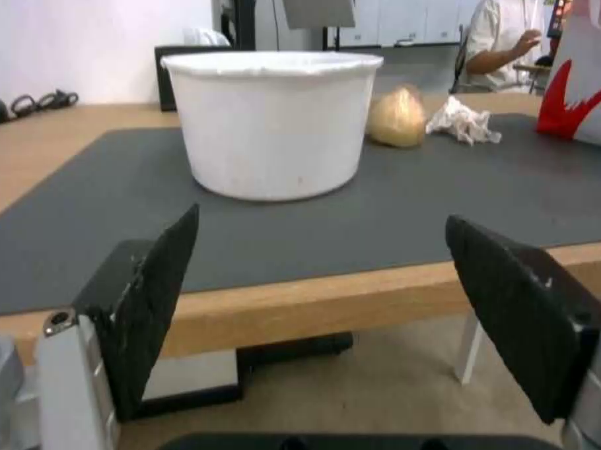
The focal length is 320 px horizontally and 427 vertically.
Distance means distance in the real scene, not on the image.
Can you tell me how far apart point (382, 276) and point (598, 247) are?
0.588 ft

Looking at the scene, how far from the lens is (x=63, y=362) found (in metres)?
0.066

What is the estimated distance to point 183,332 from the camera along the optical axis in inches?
7.90

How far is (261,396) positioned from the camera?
1141mm

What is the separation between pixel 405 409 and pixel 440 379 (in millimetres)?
188

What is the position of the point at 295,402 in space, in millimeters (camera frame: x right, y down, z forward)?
(-17, 470, 1131)

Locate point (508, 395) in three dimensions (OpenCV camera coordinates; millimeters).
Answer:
(750, 463, 1159)

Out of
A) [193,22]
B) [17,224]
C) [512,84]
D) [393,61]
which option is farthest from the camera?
[393,61]

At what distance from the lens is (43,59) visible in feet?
2.273

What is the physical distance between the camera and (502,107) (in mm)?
723

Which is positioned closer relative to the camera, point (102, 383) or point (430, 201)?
point (102, 383)

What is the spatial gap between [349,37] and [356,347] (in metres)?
2.113

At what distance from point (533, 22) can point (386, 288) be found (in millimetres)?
2273

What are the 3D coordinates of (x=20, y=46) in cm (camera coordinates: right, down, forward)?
(-60.2, -28.9, 67.9)

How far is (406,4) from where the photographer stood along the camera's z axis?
9.126 ft

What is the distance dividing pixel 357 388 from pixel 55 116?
107.8 cm

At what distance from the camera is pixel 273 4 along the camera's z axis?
8.531ft

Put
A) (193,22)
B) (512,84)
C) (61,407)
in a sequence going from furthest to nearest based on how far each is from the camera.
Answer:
(512,84), (193,22), (61,407)

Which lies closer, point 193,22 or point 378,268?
point 378,268

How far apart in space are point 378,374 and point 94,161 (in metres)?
1.109

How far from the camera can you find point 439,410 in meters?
1.112

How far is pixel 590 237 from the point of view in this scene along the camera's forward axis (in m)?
0.263

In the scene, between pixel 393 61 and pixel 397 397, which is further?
pixel 393 61
